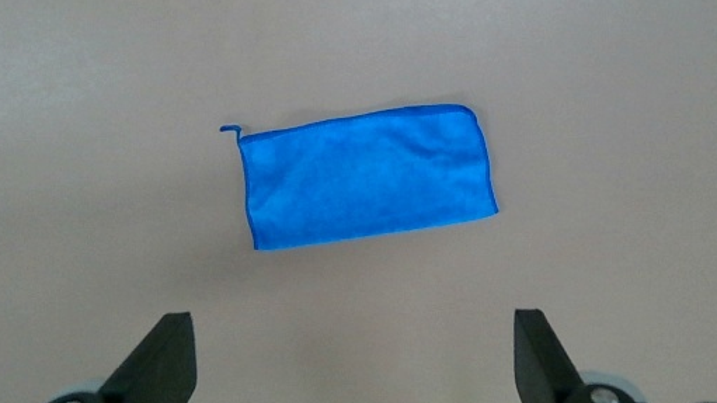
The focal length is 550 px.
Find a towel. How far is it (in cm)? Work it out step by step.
Location: (366, 176)
Opposite edges: (245, 188), (488, 157)
Size in pixels = sqrt((488 - 245)^2 + (188 - 157)^2) = 245 px
Physical size ≈ 29.6 cm
Depth = focal length * physical size / size in pixels = 550 * 29.6 / 245 = 66.4 cm
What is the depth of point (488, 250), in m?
0.665
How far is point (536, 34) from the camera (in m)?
0.632
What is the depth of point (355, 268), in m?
0.673
